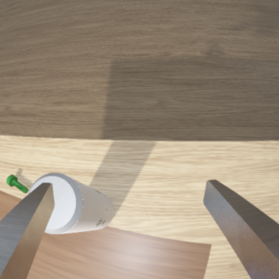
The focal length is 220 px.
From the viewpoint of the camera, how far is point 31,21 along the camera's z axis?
5.093ft

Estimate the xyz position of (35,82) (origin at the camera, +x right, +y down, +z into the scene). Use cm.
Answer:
(-66.7, -36.6, 129.5)

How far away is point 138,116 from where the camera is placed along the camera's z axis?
113.4cm

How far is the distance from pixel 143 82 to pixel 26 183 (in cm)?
98.7

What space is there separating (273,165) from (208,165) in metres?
0.101

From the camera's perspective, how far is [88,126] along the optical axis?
3.754 ft

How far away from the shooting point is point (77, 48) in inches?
53.35

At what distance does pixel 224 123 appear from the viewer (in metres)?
1.073

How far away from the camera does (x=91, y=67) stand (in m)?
1.281

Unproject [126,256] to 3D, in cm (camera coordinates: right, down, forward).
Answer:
(-1.3, 15.4, 26.7)

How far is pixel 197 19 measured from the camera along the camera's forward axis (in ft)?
4.397

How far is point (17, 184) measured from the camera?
0.985ft

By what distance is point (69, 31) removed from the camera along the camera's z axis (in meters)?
1.431

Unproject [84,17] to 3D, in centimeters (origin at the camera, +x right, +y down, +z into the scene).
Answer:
(-40.1, -91.3, 146.7)
